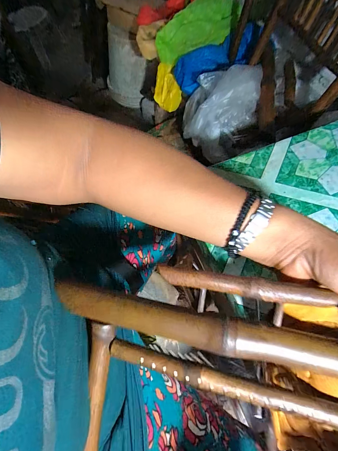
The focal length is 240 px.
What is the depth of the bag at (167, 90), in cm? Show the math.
Edge pixels: (171, 66), (164, 111)
Physical size ≈ 14.1 cm
Size in the image = √((171 − 164)² + (111 − 66)²) = 46 px
Distance = focal length × physical size ÷ size in the image = 240 × 14.1 ÷ 46 = 73.6 cm
